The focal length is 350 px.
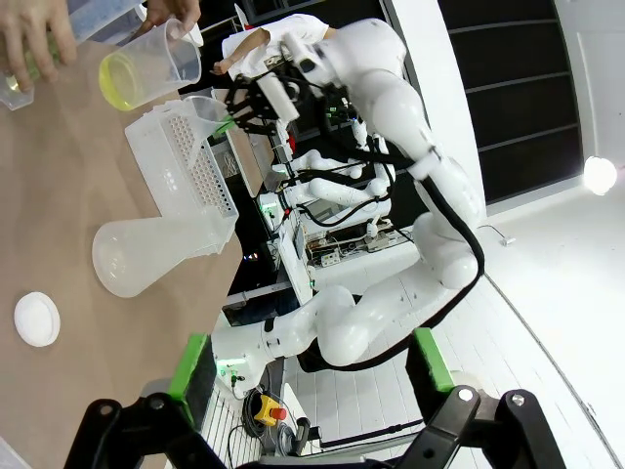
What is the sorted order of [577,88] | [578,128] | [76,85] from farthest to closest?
[578,128], [577,88], [76,85]

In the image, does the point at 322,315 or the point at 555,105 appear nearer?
the point at 322,315

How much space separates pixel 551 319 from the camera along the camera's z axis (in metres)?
2.669

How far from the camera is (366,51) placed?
0.497m

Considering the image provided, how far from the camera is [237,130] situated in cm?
192.4

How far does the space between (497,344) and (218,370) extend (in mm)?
2752

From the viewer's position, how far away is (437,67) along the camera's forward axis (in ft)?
12.638

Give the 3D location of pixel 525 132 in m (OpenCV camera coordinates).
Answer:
(2.961, -1.492, 4.075)

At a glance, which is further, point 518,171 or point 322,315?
point 518,171

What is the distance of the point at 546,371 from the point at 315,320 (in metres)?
2.492

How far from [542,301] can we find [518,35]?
11.202 feet

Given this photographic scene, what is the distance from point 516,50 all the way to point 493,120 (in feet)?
3.505

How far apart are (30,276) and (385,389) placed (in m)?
3.006

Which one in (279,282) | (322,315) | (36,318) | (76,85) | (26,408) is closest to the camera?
(26,408)

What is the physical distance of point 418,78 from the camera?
3934 millimetres

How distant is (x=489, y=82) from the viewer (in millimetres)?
3861

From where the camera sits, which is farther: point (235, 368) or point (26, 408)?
point (235, 368)

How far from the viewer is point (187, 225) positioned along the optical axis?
393mm

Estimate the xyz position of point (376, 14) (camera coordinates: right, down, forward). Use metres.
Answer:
(0.856, -2.941, 3.879)

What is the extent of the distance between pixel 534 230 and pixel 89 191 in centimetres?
464.6

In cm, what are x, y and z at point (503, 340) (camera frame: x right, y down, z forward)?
(173.1, 89.2, 276.2)

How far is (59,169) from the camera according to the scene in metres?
0.355

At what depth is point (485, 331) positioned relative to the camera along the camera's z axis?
293.8 centimetres
